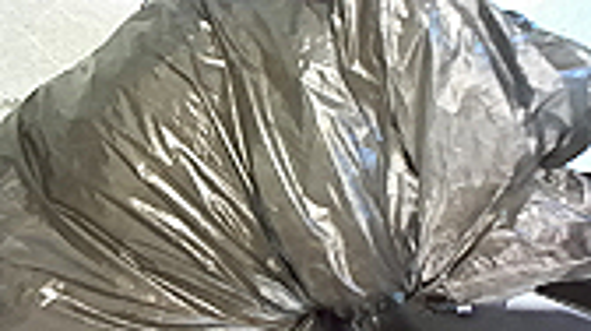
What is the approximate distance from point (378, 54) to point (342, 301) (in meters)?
0.093

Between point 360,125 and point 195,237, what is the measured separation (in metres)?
0.074

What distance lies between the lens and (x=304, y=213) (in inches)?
4.52

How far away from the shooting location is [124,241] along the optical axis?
0.398 feet

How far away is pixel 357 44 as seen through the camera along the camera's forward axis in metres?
0.119

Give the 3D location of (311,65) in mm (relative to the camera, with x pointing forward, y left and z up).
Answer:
(118, -6, 37)

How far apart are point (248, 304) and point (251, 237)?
1.00 inches

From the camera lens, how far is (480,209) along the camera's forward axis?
0.121 m

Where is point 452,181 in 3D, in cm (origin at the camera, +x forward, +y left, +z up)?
(11.9, -5.9, -0.6)

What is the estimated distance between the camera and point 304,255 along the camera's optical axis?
0.381 ft

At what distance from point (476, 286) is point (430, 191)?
0.042 meters

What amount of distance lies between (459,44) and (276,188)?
9.0 cm

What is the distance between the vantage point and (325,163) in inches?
4.51

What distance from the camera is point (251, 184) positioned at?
121 mm

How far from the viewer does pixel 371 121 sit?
118 mm

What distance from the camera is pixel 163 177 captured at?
4.77 inches

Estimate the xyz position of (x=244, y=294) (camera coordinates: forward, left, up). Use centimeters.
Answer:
(12.0, 1.9, -4.8)

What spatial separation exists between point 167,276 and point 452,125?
0.121 metres
